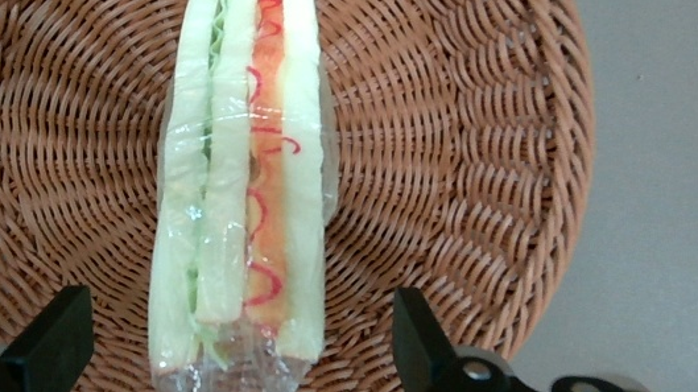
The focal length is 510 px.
sideways offset the basket at [4, 45] vs gripper
Answer in centimeters. left by 11.6
Report the distance the basket at [4, 45] lies ahead of the fingertips along the gripper's heading. Answer in centimeters. 8.5
fingers to the sandwich at [242, 190] how far
Answer in centimeters. 4.0
I'd like to know the vertical offset, gripper frame, from my fingers' line to the basket at [4, 45]. Answer in centimeters. up by 7.9
